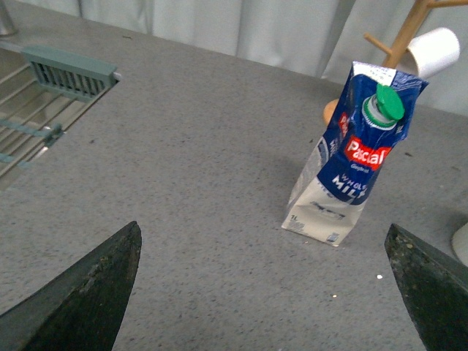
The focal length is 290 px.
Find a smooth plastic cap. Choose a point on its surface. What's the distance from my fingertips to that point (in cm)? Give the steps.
Where the fingertips would meet: pixel (263, 233), depth ≈ 10.2 cm
Smooth plastic cap: pixel (390, 107), depth ≈ 23.1 cm
Forward = object depth - fingertip depth = 23.1 - 10.2 = 12.9 cm
Right of the fingertips ≈ 11.5 cm
Down from the fingertips ≈ -7.6 cm
Total distance = sqrt(forward^2 + right^2 + down^2) = sqrt(12.9^2 + 11.5^2 + (-7.6)^2) = 18.9 cm
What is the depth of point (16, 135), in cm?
47.3
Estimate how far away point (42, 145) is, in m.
0.44
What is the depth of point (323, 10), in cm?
54.2
